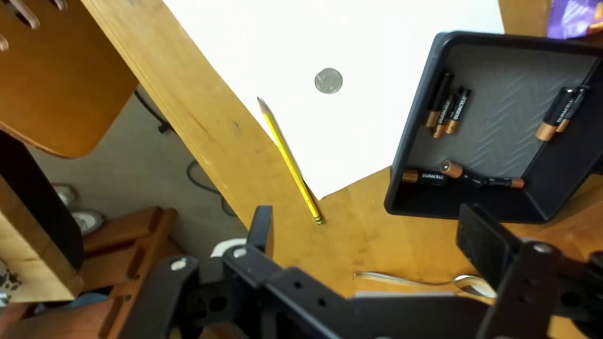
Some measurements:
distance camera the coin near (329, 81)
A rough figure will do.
30 centimeters.
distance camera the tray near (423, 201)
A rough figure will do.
35 centimeters.
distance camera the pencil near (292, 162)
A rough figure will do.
36 centimeters.
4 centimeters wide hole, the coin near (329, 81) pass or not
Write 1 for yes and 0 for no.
1
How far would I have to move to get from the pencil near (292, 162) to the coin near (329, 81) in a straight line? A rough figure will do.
9 centimeters.
